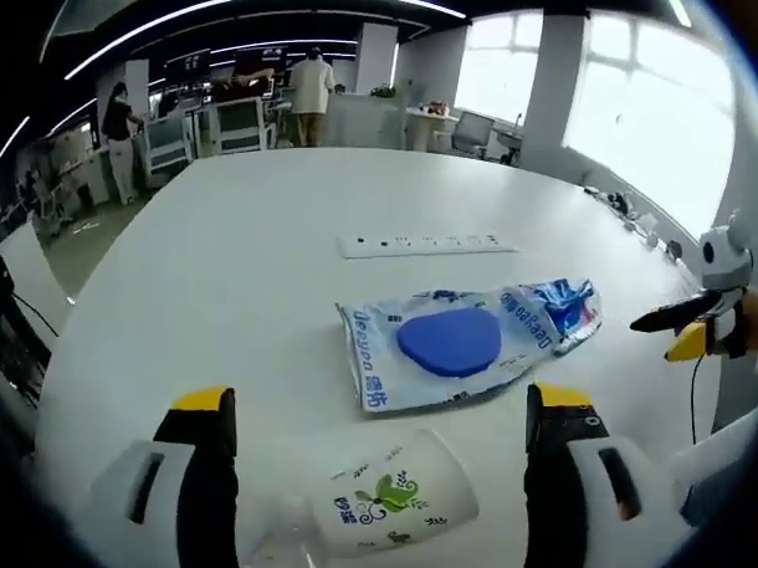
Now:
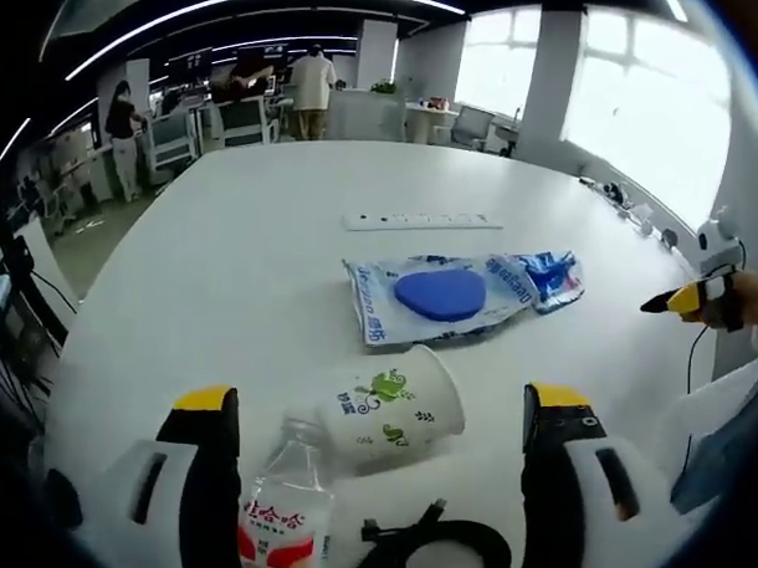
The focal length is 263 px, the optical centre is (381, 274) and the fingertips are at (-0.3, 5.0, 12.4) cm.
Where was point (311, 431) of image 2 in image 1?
[303, 524]
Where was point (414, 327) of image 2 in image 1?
[420, 387]
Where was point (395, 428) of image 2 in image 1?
[402, 533]
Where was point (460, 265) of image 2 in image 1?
[471, 302]
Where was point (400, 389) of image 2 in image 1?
[410, 498]
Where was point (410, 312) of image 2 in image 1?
[416, 367]
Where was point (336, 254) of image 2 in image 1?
[330, 290]
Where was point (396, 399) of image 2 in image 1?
[405, 509]
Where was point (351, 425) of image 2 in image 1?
[351, 533]
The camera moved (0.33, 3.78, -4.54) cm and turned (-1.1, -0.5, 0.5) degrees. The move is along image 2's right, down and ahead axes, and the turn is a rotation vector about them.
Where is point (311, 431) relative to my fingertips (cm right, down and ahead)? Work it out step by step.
Same point in image 1: (303, 524)
Lens distortion: too large to triangulate
Depth ≈ 13.0 cm
Right of the camera ≈ -4.1 cm
Down from the camera ≈ 9.2 cm
Offset = (right, down, depth) - fingertips = (-4.1, 9.2, 13.0) - (-0.3, 5.0, 12.4) = (-3.8, 4.2, 0.6) cm
If I closed now, would that point be between the fingertips? no
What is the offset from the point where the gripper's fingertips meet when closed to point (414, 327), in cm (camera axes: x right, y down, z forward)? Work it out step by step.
Same point in image 1: (420, 387)
Lens distortion: too large to triangulate
Depth ≈ 24.6 cm
Right of the camera = (x - centre x) · depth / focal length = (414 - 381) · 24.6 / 263 = 3.1 cm
Down from the camera = (y - centre y) · depth / focal length = (327 - 274) · 24.6 / 263 = 5.0 cm
Offset = (right, down, depth) - fingertips = (3.1, 5.0, 24.6) - (-0.3, 5.0, 12.4) = (3.4, 0.0, 12.2) cm
If I closed now, would that point be between the fingertips? no
